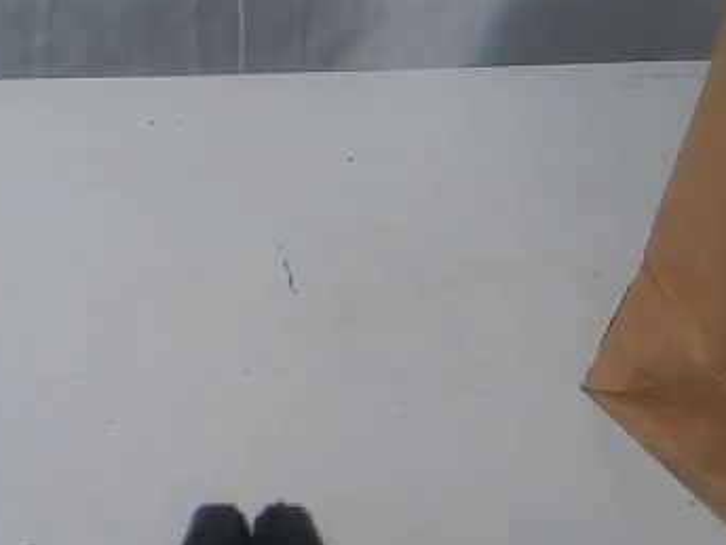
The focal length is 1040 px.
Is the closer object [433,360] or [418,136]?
[433,360]

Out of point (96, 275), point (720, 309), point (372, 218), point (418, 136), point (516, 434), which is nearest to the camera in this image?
point (720, 309)

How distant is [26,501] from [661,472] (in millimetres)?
230

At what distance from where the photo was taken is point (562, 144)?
0.653 metres

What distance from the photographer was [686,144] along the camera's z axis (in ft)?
1.191

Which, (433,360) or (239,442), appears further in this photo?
(433,360)

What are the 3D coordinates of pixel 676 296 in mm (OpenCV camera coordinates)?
(106, 9, 375)

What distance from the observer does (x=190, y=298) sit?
1.546 ft

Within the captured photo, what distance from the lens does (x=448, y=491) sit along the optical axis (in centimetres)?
37.4

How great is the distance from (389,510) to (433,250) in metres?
0.192

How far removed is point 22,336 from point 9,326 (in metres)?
0.010

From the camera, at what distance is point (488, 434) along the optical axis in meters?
0.405

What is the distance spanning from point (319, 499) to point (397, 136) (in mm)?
330

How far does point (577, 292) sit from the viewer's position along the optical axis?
50.4 centimetres

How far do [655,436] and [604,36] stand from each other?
45.9cm

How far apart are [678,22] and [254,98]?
322 mm

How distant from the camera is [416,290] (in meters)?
0.493

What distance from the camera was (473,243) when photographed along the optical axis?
536 mm

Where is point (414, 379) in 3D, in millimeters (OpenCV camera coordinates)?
(21, 44, 432)

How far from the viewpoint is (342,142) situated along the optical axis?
637mm

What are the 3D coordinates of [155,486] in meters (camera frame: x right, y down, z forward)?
(-0.073, 0.076, 0.361)

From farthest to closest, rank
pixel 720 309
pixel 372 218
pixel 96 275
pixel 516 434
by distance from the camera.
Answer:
pixel 372 218 > pixel 96 275 > pixel 516 434 > pixel 720 309

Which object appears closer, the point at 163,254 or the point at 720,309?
the point at 720,309
